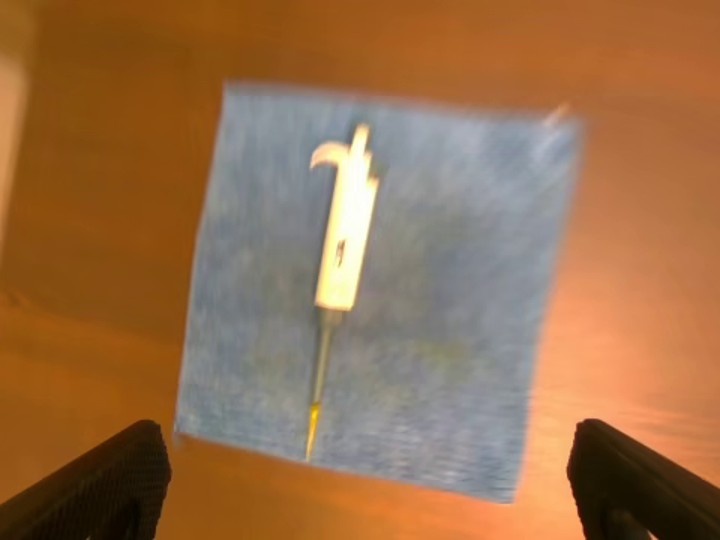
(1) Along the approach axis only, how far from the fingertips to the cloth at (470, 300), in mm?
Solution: Estimated 264 millimetres.
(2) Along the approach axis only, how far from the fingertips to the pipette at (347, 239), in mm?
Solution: Estimated 275 millimetres.
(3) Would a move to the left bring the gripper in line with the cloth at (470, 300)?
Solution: No.
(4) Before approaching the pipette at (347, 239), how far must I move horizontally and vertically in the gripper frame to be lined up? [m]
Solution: You'd move 0.024 metres to the left and 0.071 metres down.
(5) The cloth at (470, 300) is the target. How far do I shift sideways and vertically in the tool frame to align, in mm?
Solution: Aligning the claw with the cloth at (470, 300) in the gripper's frame takes 73 millimetres to the right and 116 millimetres down.
